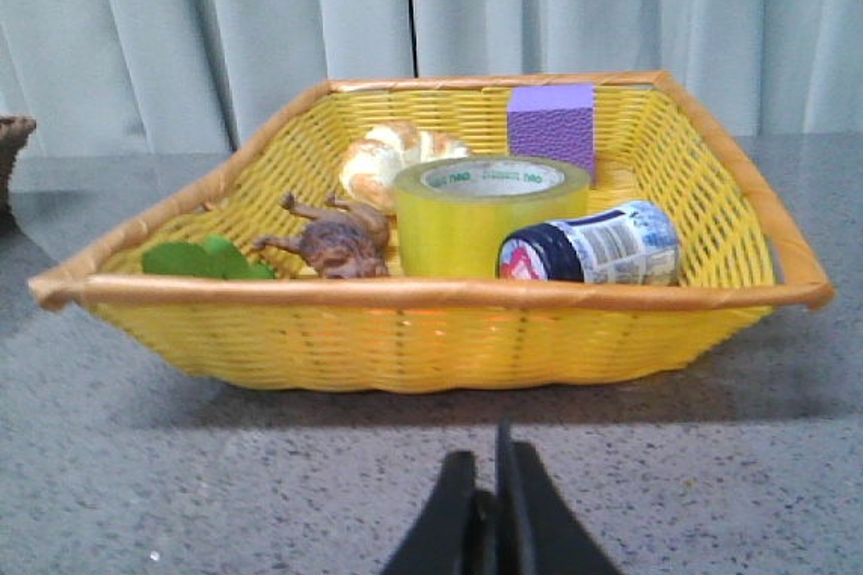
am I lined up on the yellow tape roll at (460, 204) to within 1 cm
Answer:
No.
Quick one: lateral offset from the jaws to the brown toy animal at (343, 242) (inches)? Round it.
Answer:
Left: 3 in.
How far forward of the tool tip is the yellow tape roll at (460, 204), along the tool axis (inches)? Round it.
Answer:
11 in.
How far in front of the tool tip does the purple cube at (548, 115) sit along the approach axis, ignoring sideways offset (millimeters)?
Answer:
424 mm.
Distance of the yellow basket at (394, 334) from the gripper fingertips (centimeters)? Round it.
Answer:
16 cm.
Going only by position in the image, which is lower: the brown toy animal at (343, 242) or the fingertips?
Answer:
The fingertips.
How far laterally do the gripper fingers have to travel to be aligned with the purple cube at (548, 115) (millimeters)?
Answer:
Right: 42 mm.
